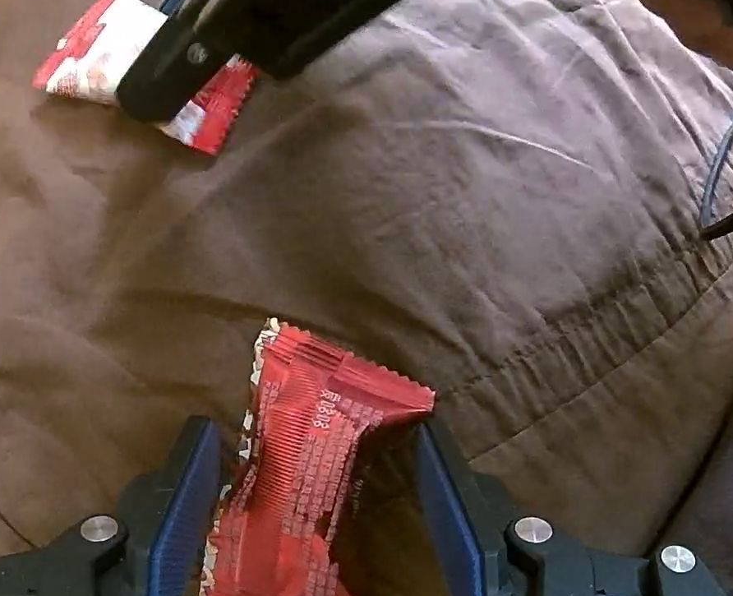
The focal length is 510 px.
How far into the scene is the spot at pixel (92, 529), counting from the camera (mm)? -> Maybe 70 mm.
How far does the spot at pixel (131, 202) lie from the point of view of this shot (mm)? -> Close to 139 mm.
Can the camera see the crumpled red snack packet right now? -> Yes
